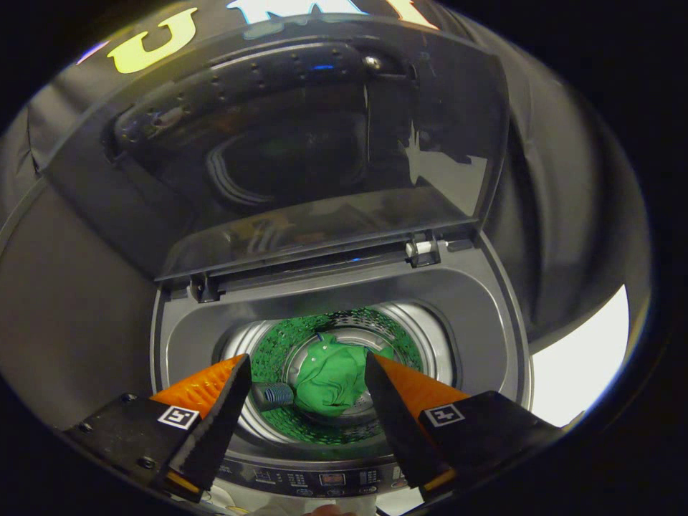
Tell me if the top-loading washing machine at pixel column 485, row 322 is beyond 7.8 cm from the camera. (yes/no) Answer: yes
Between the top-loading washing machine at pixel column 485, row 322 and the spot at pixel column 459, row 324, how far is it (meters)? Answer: Best guess: 0.052 m.
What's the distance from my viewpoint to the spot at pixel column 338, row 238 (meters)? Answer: Looks like 0.206 m.
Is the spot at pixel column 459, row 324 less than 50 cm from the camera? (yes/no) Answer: yes
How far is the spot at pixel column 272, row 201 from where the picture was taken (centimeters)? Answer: Roughly 16.3 cm.
